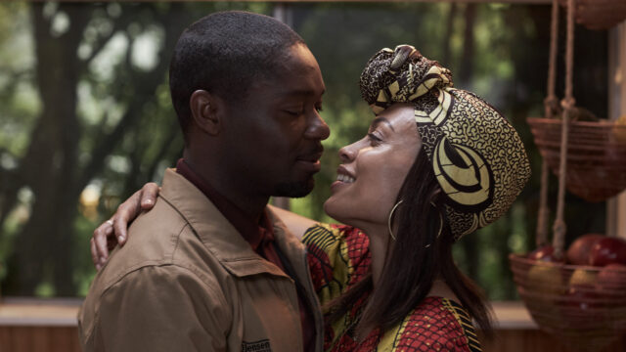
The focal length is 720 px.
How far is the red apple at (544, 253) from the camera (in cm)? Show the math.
Endpoints: (527, 255), (564, 259)
True span ≈ 11.0 cm
Apparent span = √((564 - 527)² + (259 - 255)²) = 37 px
Distance from the camera = focal length · true span / apparent span = 720 · 11.0 / 37 = 214.1 cm
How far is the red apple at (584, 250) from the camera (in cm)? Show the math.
Endpoints: (591, 233), (574, 264)
True span ≈ 10.8 cm
Apparent span = √((591 - 574)² + (264 - 233)²) = 35 px
Distance from the camera = focal length · true span / apparent span = 720 · 10.8 / 35 = 222.2 cm
